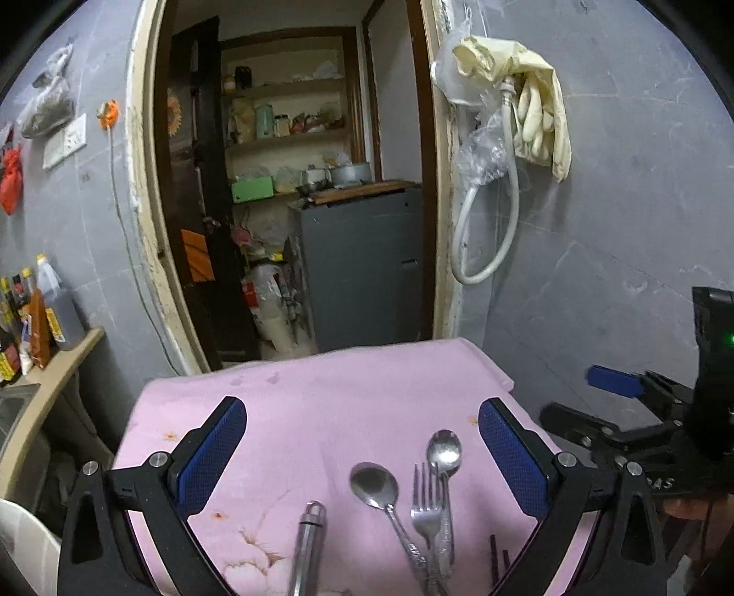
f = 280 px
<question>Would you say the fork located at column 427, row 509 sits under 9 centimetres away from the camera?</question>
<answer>no</answer>
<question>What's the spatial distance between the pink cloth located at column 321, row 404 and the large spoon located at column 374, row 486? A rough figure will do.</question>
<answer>Looks like 11 centimetres.</answer>
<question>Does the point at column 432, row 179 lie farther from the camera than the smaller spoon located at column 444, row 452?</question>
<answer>yes</answer>
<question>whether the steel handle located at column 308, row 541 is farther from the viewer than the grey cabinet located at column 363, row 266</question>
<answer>no</answer>
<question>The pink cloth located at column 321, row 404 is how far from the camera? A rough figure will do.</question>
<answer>I'd say 29 centimetres.</answer>
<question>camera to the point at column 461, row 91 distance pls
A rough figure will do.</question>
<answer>It's 40 centimetres away.</answer>
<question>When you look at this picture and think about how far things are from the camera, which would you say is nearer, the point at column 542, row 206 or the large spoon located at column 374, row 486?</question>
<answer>That's the large spoon located at column 374, row 486.</answer>
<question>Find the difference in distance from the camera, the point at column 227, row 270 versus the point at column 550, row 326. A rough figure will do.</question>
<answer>By about 76 centimetres.</answer>
